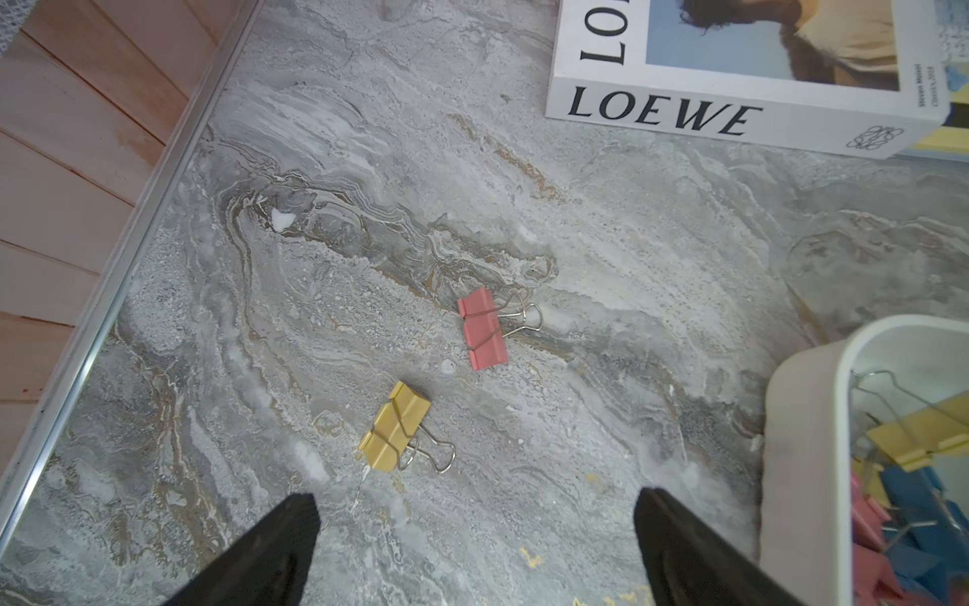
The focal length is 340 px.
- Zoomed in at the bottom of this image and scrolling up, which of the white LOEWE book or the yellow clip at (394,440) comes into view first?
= the yellow clip
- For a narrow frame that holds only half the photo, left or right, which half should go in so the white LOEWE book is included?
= right
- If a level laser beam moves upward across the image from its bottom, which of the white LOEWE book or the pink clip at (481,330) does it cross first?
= the pink clip
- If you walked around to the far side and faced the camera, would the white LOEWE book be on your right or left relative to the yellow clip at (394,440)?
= left
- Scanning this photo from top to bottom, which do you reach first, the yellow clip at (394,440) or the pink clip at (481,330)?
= the pink clip
